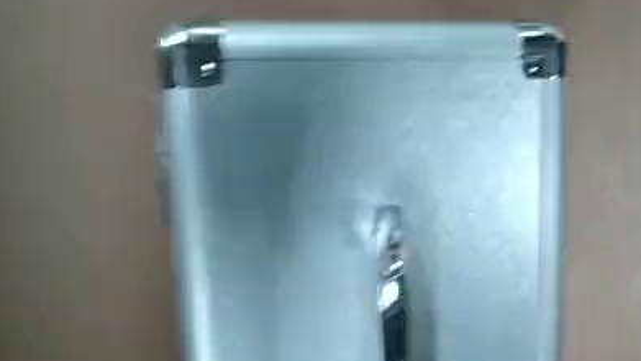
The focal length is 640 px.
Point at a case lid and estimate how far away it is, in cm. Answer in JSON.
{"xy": [299, 314], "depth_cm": 24.2}
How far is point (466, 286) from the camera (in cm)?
25.7
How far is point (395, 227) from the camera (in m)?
0.245
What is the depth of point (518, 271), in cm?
26.3
